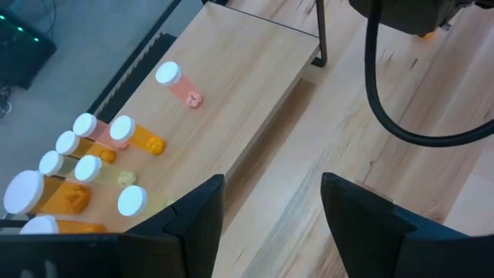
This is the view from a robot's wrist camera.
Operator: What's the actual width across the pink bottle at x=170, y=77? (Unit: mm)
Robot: It measures about 24 mm.
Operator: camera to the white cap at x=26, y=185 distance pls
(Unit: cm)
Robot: It's roughly 25.8 cm from the lens.
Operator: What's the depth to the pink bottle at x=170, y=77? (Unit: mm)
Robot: That's 257 mm.
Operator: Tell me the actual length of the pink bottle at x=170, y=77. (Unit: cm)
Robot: 6.5 cm end to end.
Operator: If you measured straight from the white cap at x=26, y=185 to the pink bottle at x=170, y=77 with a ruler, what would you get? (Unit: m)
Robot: roughly 0.188 m
